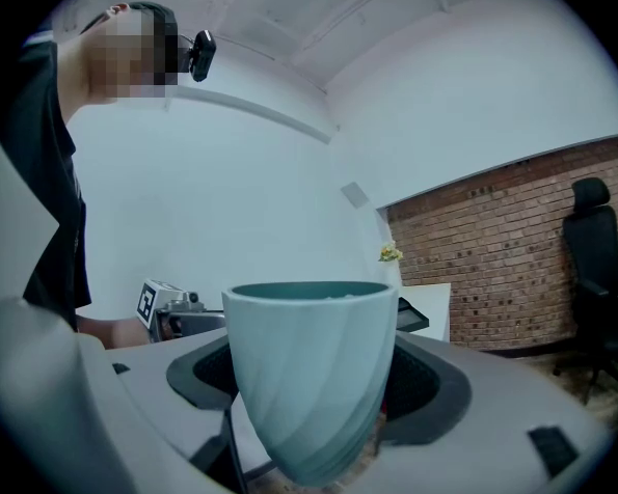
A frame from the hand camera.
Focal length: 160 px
1. How far back from the pale teal ribbed cup located at (311,381) is point (349,207) along the optical axis? Round it. Use a full sentence.
Behind the pale teal ribbed cup located at (311,381), at a greater camera distance, sits point (349,207), by 119 cm.
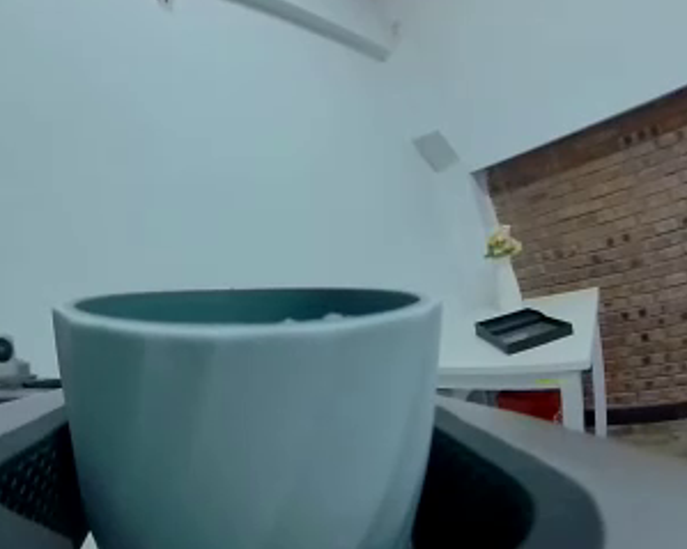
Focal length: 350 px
2. How far back from point (79,338) is point (104,42) along the optical axis? Round it. Use a full sentence.
Behind point (79,338), at a greater camera distance, sits point (104,42), by 53 cm.
